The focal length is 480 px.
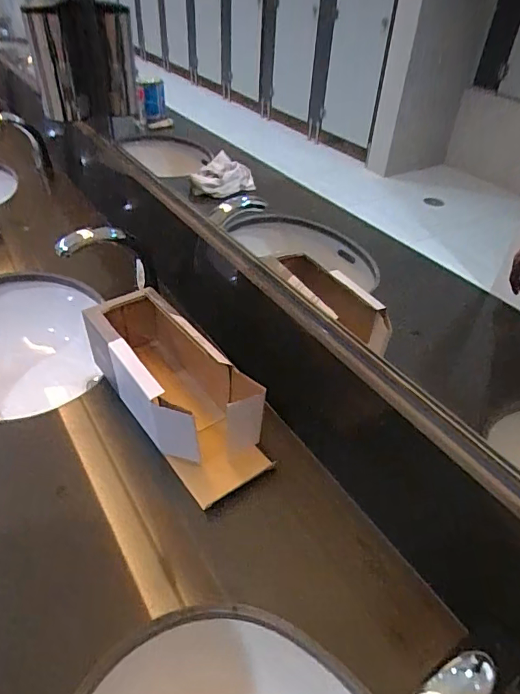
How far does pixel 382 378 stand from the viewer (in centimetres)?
52.6

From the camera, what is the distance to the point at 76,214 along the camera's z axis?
1.410 metres

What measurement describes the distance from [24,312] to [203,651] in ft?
2.522

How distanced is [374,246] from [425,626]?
3.393 ft

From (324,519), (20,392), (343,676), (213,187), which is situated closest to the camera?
(343,676)

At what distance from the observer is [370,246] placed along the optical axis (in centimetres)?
138.5

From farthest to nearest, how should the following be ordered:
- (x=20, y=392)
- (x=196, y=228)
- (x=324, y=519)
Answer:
(x=20, y=392) → (x=196, y=228) → (x=324, y=519)

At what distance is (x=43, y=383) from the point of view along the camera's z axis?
3.435ft

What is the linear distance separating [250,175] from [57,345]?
0.795 m

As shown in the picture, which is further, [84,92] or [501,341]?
[501,341]

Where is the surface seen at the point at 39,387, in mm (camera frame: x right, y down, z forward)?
(-482, 89, 1043)

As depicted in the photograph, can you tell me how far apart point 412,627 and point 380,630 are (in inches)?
1.44

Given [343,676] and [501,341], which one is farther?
[501,341]

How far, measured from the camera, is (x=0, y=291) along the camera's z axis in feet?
3.353

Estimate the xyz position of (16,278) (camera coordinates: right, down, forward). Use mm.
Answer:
(-523, -148, 1026)

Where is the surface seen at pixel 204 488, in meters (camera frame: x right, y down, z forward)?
(-0.075, 0.191, 0.646)

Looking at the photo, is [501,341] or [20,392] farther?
[501,341]

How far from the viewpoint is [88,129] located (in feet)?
3.729

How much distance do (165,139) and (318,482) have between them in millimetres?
1707

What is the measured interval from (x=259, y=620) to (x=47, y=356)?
0.756 meters

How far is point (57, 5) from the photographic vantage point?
3.035 feet

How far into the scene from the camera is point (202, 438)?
0.706 meters

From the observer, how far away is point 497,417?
80.8 cm
